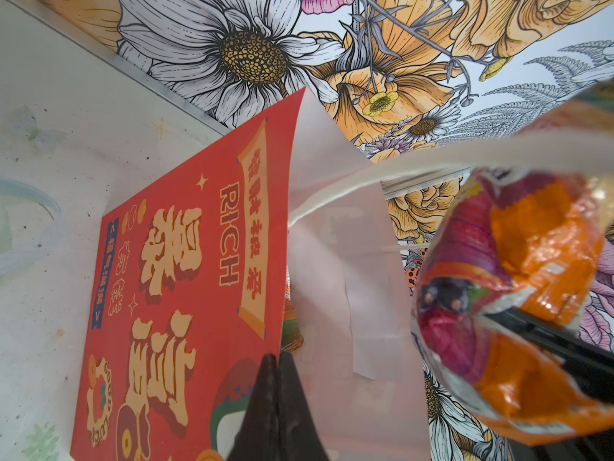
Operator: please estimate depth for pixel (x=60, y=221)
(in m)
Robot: around 0.234 meters
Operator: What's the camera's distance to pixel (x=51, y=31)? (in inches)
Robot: around 10.2 inches
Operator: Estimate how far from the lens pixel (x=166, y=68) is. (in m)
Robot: around 0.371 meters
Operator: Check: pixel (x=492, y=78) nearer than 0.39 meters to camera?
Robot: no
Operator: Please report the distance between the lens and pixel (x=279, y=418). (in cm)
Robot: around 7.0 centimeters
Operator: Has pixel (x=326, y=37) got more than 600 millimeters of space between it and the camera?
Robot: no
